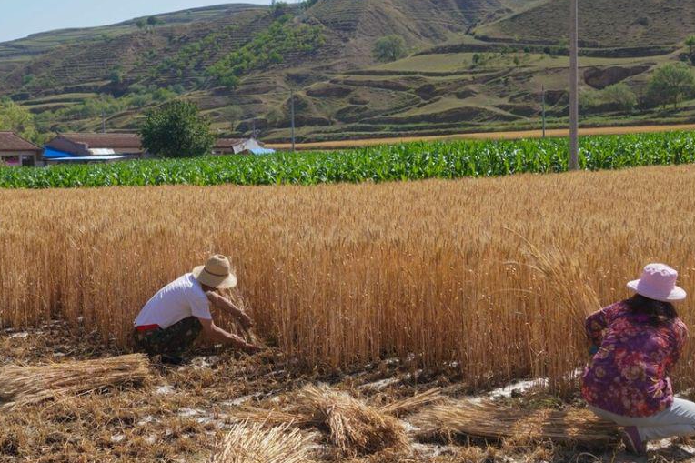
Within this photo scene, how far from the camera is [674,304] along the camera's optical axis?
6035mm

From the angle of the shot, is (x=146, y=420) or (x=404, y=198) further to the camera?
(x=404, y=198)

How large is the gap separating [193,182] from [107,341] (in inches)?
838

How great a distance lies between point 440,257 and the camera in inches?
285

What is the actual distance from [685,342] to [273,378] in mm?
3179

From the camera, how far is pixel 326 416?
554 cm

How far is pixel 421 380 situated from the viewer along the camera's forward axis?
6742 millimetres

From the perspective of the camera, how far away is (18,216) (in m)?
11.9

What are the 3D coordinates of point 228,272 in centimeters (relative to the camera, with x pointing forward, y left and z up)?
(722, 99, -34)

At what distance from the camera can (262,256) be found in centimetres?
807

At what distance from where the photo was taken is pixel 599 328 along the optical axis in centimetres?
541

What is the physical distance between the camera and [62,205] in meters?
14.6

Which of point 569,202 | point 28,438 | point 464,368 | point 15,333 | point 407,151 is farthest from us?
point 407,151

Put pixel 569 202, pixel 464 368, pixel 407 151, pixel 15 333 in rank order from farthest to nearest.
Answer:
pixel 407 151, pixel 569 202, pixel 15 333, pixel 464 368

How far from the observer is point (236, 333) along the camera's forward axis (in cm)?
780

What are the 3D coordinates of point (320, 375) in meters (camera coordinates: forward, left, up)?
(6.91, 0.21, -1.16)

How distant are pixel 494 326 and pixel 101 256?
4.12 metres

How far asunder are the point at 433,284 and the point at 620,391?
232cm

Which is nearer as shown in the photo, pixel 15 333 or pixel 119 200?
pixel 15 333

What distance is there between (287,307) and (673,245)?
330cm

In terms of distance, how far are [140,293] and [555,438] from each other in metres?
4.49

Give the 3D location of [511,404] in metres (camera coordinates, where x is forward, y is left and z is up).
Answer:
(5.97, -1.16, -1.23)
